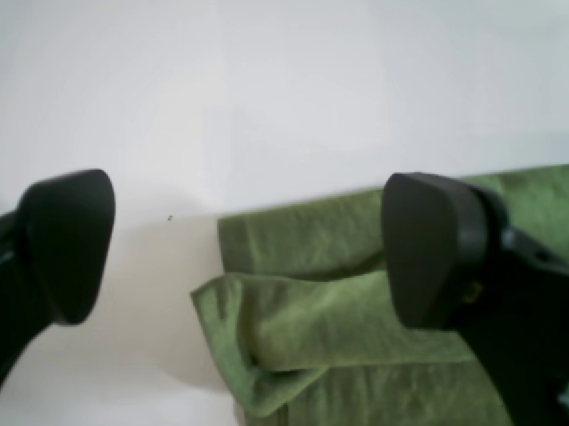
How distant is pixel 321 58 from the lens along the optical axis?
0.657 feet

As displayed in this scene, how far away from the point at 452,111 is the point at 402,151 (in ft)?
0.106

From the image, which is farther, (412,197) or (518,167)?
(518,167)

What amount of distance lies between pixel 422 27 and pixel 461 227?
16.9 cm

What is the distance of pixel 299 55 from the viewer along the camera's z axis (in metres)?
0.202

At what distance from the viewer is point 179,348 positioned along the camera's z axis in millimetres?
179

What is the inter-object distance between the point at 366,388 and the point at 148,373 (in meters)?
0.106

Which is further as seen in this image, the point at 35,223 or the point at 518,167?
the point at 518,167

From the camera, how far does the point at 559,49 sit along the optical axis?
193 millimetres

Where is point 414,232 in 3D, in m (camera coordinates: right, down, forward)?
(0.028, 0.004, 0.082)

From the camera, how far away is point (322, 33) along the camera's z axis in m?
0.203

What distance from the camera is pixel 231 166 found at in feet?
0.633

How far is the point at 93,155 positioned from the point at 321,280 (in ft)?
0.477

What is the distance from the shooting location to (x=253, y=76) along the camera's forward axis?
202mm

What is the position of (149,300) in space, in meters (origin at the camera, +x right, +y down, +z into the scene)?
(-0.071, 0.046, 0.184)

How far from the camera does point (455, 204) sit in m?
0.071

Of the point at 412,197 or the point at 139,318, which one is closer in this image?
the point at 412,197

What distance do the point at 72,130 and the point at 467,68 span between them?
219mm

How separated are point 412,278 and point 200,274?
0.414ft

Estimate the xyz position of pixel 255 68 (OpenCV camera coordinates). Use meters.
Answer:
(-0.017, -0.080, 0.202)

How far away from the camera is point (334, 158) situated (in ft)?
0.623
